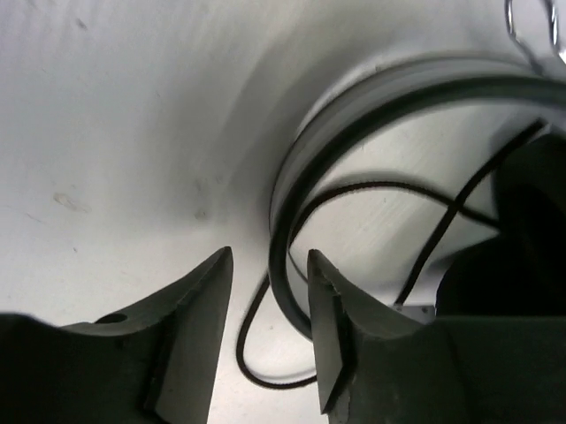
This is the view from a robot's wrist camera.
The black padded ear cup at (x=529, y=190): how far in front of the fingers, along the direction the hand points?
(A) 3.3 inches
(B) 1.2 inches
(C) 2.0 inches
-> B
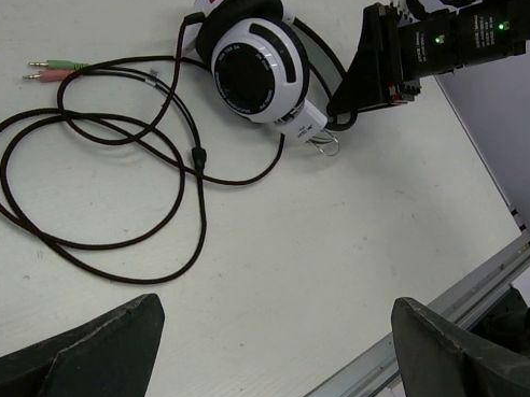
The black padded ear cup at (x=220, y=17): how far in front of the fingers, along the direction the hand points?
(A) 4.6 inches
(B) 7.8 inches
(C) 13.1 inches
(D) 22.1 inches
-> C
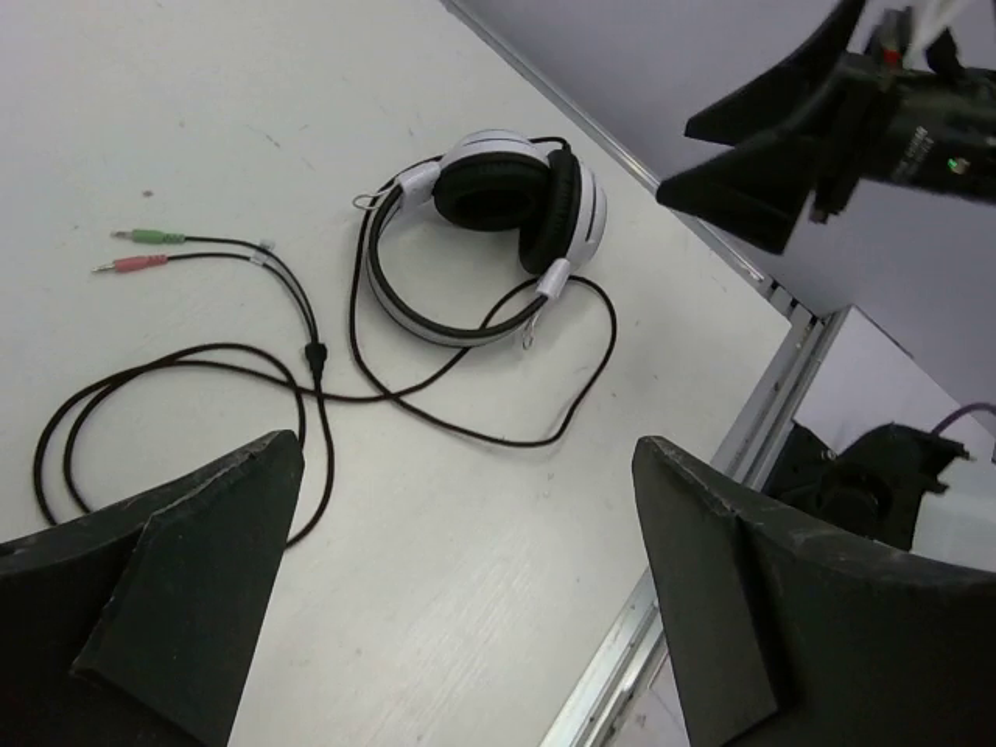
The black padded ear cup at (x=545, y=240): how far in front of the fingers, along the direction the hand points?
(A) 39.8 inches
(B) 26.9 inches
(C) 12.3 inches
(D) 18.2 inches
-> C
